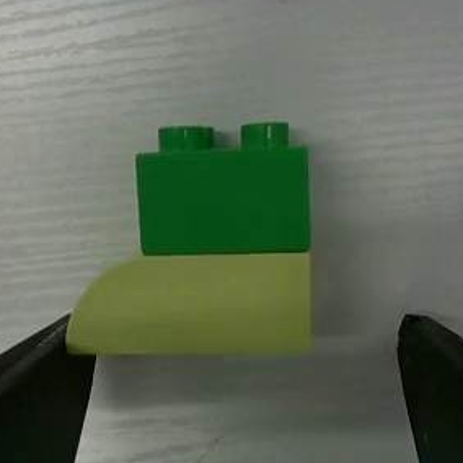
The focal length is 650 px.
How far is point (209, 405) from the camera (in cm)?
15.5
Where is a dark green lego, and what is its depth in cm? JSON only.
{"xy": [207, 198], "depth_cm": 11.8}
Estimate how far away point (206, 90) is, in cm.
14.4
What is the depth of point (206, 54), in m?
0.143
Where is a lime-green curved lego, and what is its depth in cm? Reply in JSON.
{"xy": [237, 304], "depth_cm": 11.9}
